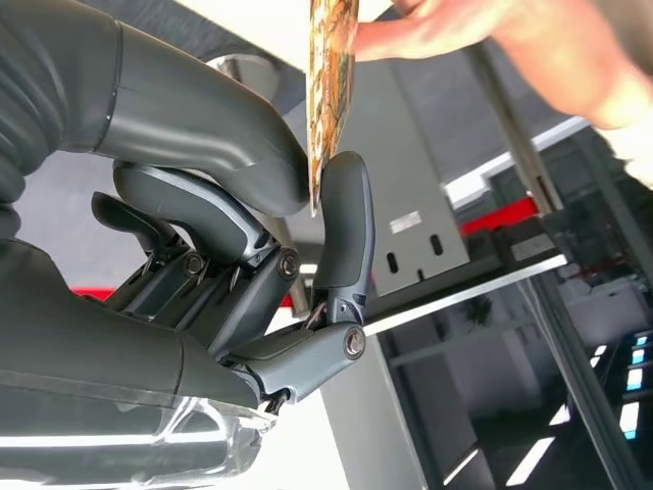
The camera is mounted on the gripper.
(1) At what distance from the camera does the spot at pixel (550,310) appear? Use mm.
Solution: It's roughly 2863 mm from the lens.
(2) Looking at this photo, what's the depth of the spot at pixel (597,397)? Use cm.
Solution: 257.3 cm from the camera.
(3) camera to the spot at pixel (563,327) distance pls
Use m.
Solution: It's roughly 2.789 m from the lens.
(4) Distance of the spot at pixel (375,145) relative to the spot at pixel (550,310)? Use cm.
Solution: roughly 237.1 cm
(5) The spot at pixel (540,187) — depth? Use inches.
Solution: The spot at pixel (540,187) sits about 42.5 in away.
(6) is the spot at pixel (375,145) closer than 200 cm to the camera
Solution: yep
